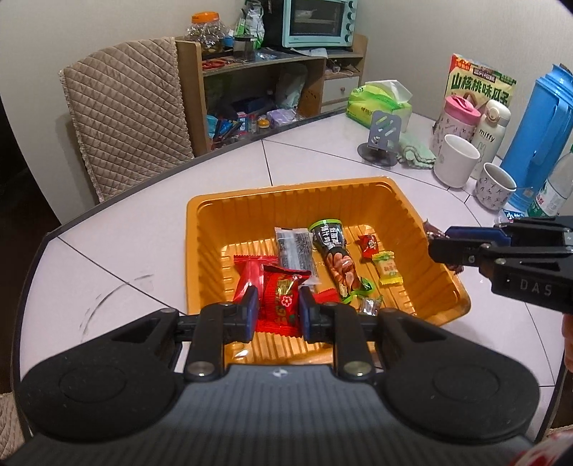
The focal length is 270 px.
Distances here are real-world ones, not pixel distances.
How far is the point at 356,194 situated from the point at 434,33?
3.598ft

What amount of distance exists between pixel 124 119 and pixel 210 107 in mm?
470

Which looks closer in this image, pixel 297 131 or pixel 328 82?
pixel 297 131

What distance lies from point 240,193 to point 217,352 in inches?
10.32

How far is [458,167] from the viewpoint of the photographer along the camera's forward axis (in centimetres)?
41.9

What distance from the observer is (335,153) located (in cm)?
51.2

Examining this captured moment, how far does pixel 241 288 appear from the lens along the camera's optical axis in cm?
27.2

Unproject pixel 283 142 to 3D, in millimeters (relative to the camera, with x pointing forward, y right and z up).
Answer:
(531, 6, 173)

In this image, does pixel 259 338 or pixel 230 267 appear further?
pixel 230 267

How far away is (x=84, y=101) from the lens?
65.0 centimetres

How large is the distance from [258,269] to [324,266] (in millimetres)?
89

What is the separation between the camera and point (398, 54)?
99.9 cm

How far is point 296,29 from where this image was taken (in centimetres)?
91.3

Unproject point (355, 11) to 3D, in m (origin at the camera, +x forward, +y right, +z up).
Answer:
(0.961, 0.371, 1.060)

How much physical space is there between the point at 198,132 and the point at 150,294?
81.6 cm

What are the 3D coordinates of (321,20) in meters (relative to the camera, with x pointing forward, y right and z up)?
(0.964, 0.195, 0.961)

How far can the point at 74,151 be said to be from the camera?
90.9 cm

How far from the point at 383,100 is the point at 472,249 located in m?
0.510

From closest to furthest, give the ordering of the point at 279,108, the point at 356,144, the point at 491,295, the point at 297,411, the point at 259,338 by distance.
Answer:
1. the point at 297,411
2. the point at 259,338
3. the point at 491,295
4. the point at 356,144
5. the point at 279,108

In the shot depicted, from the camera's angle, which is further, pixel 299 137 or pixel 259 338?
pixel 299 137

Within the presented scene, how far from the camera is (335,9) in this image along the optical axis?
36.89 inches

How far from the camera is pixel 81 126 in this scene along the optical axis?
0.688 meters

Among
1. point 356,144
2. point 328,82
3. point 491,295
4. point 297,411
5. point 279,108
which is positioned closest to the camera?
point 297,411
